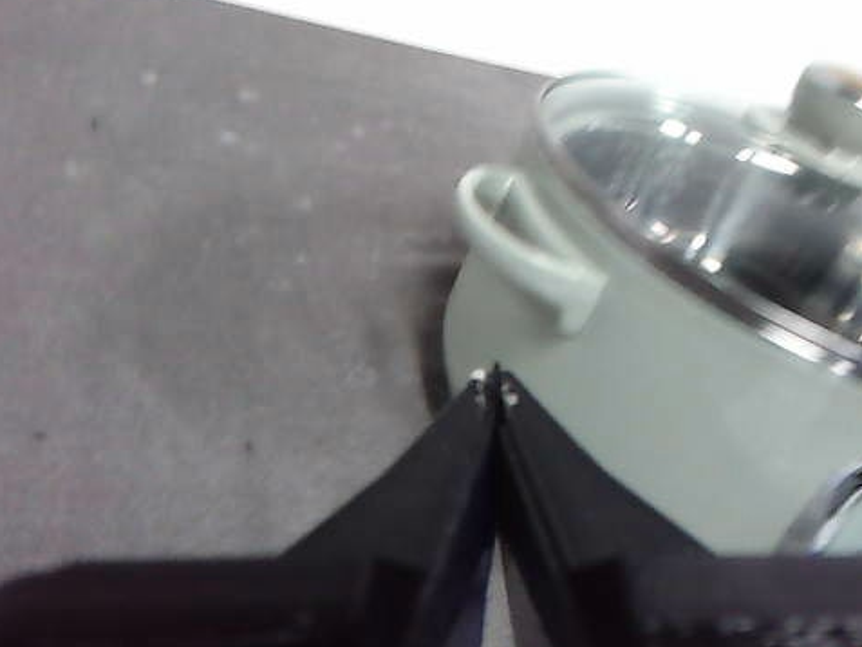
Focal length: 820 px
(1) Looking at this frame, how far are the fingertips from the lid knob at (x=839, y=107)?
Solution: 9.4 in.
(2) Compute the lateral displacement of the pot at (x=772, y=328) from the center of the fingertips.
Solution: Best guess: 3.4 in right.
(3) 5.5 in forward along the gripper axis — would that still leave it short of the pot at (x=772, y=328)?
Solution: no
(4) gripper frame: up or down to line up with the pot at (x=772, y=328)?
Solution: You'd move down.
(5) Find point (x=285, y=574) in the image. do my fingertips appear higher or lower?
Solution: The fingertips are higher in the image.
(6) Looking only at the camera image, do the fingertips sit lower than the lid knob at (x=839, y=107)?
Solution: Yes.
